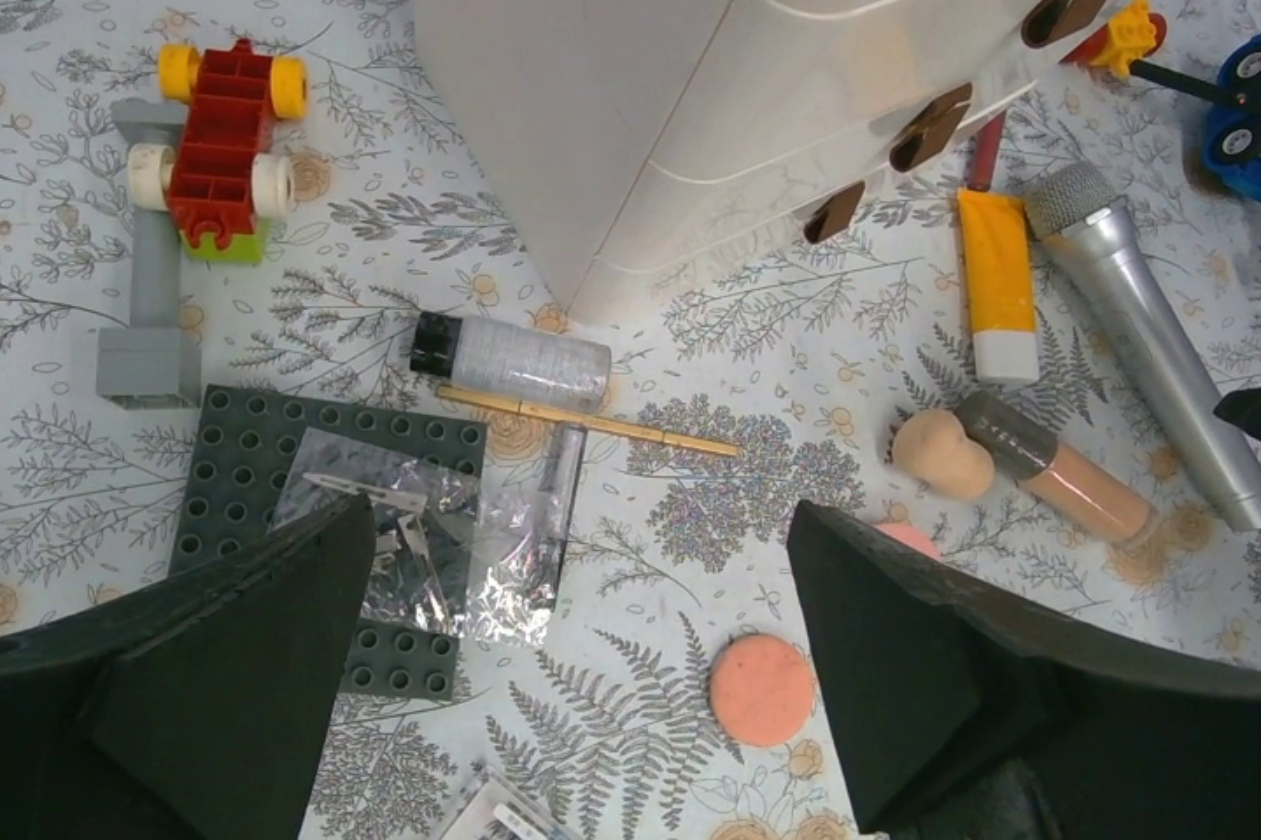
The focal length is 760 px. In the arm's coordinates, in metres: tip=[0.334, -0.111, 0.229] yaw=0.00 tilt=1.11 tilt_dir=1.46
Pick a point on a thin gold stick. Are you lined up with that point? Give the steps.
Thin gold stick: at (459, 394)
Spot straight below the gripper: (494, 566)
Error right in the image ~ -0.017 m
Error up in the image ~ 0.082 m
Image right, in the arm's axes = (cos(yaw), sin(yaw)) = (cos(0.00), sin(0.00)) = (1.000, 0.000)
Image up, in the arm's axes = (-sin(yaw), cos(yaw)) = (0.000, 1.000)
Move = error right * image right + error up * image up = -0.017 * (1.000, 0.000) + 0.082 * (0.000, 1.000) = (-0.017, 0.082) m
Target = tip + move = (0.334, -0.111) + (-0.017, 0.082) = (0.317, -0.029) m
Distance to move = sqrt((-0.017)**2 + 0.082**2) = 0.084 m
Lined up (within 0.02 m)? 0.084 >= 0.02, so no
